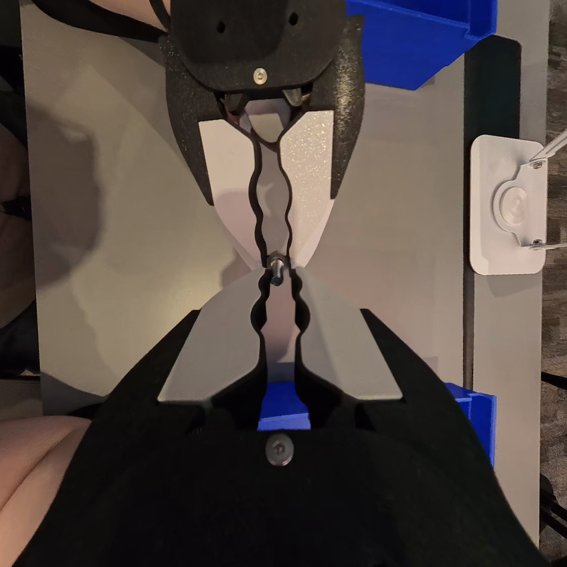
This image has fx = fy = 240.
Operator: For this image, determine the depth of the surface at (x=58, y=4). Reply in plain English.
Robot: The surface at (x=58, y=4) sits about 24.4 centimeters away.
Operator: Need depth of the surface at (x=433, y=256) from the camera. Reply in plain English.
Robot: That's 37.5 centimeters.
Operator: Depth-wise, how much farther is the surface at (x=461, y=288) than the surface at (x=282, y=323)? Reply in plain English.
Robot: That's about 6.7 centimeters.
